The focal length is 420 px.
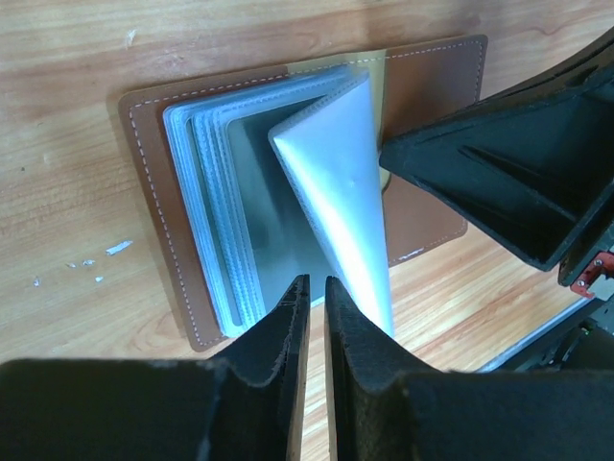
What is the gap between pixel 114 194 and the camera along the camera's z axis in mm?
138

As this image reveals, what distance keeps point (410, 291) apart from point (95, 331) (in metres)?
0.164

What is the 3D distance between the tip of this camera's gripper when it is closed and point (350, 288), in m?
0.024

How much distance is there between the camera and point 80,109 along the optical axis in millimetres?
124

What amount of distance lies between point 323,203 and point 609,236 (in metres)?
0.092

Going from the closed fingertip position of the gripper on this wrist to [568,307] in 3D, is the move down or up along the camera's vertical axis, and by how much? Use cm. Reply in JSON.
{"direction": "down", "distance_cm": 5.4}

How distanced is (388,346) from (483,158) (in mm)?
94

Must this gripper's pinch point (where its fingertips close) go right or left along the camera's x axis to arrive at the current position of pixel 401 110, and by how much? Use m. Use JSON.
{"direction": "right", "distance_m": 0.039}

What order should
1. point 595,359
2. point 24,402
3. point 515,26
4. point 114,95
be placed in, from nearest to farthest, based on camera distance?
point 24,402 → point 114,95 → point 515,26 → point 595,359

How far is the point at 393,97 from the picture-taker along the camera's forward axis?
7.06 inches

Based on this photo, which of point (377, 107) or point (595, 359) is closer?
point (377, 107)

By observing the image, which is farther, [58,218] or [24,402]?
[58,218]

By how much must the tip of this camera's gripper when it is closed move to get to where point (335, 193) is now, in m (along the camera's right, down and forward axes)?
(0.007, -0.033, 0.003)

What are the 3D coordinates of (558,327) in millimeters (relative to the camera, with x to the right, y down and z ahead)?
(235, 90, 376)

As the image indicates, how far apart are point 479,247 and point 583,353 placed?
203mm

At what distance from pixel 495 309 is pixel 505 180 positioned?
190mm

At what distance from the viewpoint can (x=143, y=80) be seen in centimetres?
12.9

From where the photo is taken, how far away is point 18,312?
0.453 ft

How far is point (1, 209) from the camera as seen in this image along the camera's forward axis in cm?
12.4

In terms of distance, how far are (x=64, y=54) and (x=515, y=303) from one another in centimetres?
32.5

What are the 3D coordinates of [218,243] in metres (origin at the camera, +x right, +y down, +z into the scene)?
(-0.034, 0.005, 0.161)

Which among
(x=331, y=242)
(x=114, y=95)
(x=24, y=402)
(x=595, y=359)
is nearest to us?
(x=24, y=402)

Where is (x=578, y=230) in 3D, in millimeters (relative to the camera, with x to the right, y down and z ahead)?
(88, 0, 130)

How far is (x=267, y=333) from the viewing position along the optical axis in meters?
0.091

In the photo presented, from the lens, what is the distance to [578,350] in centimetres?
36.9

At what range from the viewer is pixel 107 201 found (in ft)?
0.453

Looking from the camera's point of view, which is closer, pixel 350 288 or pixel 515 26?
pixel 350 288
